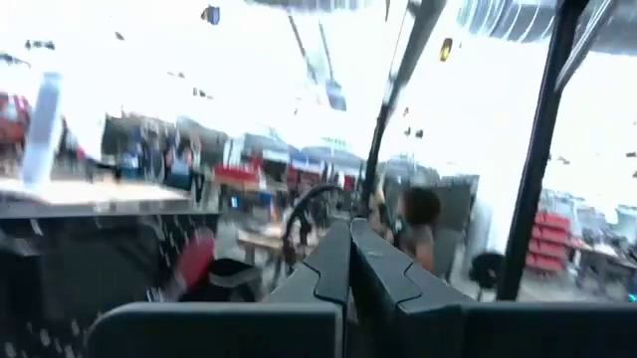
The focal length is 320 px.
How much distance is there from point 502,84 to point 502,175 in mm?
1161

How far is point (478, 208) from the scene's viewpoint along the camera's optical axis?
13.327 feet

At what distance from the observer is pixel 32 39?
375.6cm

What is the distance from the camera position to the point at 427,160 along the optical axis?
14.427ft

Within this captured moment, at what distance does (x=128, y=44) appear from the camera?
396.4 centimetres

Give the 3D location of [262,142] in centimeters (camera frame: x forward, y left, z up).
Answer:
(456.7, 83.1, 55.3)

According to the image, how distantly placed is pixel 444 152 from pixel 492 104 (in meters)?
0.833

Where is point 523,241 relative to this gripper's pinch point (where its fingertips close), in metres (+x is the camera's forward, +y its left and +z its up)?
(0.641, -0.464, -0.120)

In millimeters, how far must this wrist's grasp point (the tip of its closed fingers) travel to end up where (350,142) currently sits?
4656

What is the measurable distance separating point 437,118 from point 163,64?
3680mm

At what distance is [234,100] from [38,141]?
7.358 ft

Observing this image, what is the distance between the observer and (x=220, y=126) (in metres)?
4.435

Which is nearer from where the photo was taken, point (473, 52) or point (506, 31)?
point (506, 31)

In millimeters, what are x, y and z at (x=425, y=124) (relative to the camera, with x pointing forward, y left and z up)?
(4459, -1447, 790)

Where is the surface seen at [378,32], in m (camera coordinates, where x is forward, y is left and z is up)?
(3.537, -0.636, 1.649)

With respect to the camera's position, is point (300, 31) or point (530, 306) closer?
point (530, 306)

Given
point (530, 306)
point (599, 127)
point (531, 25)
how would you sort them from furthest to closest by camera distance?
point (599, 127) → point (531, 25) → point (530, 306)

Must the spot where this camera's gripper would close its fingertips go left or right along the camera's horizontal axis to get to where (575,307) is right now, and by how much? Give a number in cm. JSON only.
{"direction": "right", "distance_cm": 1.8}

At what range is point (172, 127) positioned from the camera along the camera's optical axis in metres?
4.300

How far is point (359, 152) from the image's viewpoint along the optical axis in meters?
4.698

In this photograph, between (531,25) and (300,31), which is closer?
(531,25)

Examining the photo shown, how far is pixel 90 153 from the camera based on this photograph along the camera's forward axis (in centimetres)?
405.5

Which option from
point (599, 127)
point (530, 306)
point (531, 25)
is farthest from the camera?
point (599, 127)

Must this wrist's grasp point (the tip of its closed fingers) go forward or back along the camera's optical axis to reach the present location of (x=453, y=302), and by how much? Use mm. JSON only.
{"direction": "back", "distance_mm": 54}

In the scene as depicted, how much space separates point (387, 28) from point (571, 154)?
285.7 centimetres

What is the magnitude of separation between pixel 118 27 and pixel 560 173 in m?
5.833

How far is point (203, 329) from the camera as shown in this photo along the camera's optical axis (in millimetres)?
35
